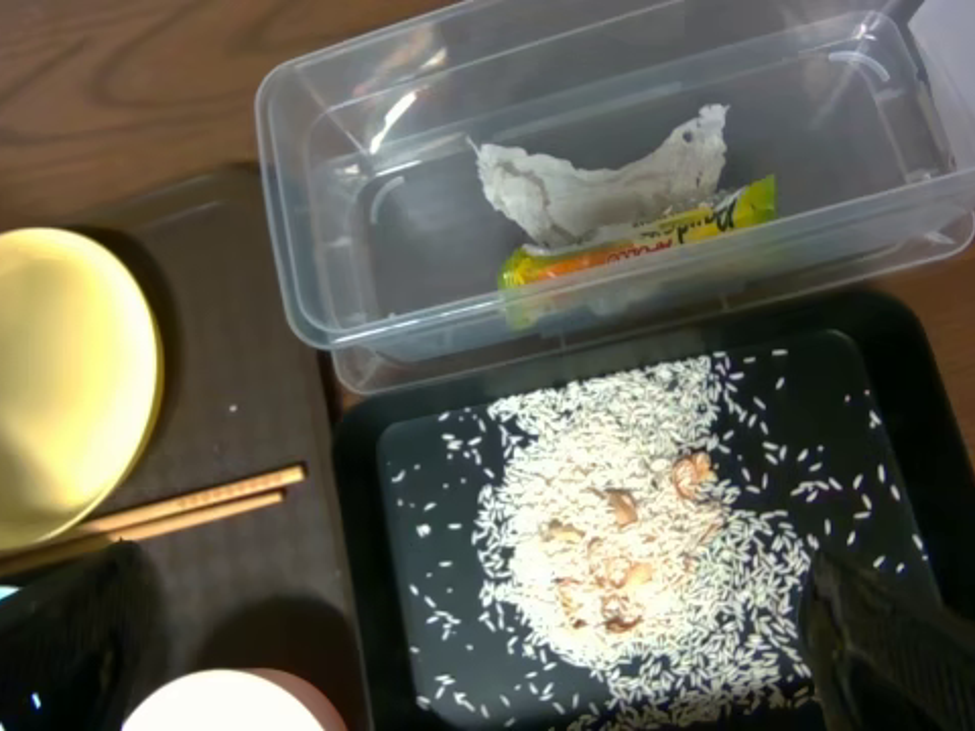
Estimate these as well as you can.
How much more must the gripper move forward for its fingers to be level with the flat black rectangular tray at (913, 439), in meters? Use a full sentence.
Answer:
To be level with the flat black rectangular tray at (913, 439), the gripper must still advance 0.184m.
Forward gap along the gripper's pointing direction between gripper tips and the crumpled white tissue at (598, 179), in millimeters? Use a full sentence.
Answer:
Along the gripper's pointing direction, the crumpled white tissue at (598, 179) lies ahead of the fingertips by 273mm.
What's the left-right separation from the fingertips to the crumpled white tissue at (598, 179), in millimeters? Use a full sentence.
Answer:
The sideways correction needed to align the end effector with the crumpled white tissue at (598, 179) is 65mm to the right.
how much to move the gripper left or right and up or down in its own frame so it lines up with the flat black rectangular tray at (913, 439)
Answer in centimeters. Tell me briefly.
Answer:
The gripper should go 20.0cm to the right and 8.3cm down.
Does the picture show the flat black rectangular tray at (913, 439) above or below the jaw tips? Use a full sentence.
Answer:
The flat black rectangular tray at (913, 439) appears above the jaw tips in the picture.
